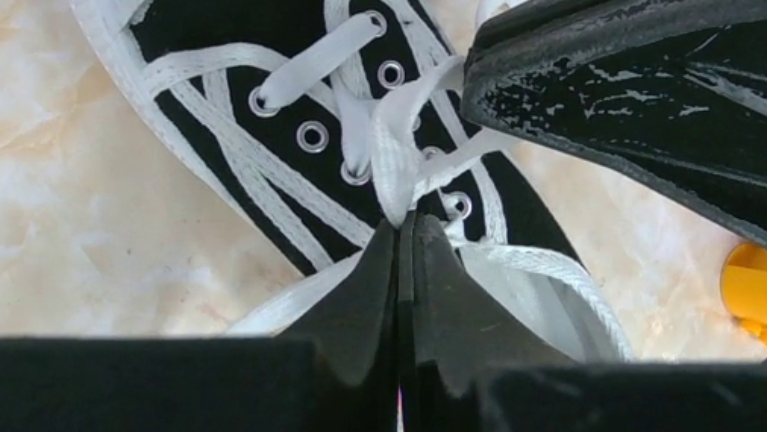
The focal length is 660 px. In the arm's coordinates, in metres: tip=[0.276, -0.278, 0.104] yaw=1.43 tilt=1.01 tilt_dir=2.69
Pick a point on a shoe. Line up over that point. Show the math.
Shoe: pixel (255, 18)
Going straight down, the gripper lands at: (298, 218)
Gap right in the picture ≈ -0.026 m
Gap up in the picture ≈ 0.056 m
Picture right, in the arm's axes = (cos(yaw), sin(yaw)) = (cos(1.43), sin(1.43)) = (0.140, 0.990)
Picture up, in the arm's axes = (-sin(yaw), cos(yaw)) = (-0.990, 0.140)
Move = gap right × picture right + gap up × picture up = -0.026 × (0.140, 0.990) + 0.056 × (-0.990, 0.140) = (-0.059, -0.018) m
Goal = tip + move = (0.276, -0.278) + (-0.059, -0.018) = (0.217, -0.296) m
Length of the move = √((-0.059)² + (-0.018)²) = 0.062 m
Lined up before the move (within 0.02 m)? 0.062 ≥ 0.02, so no
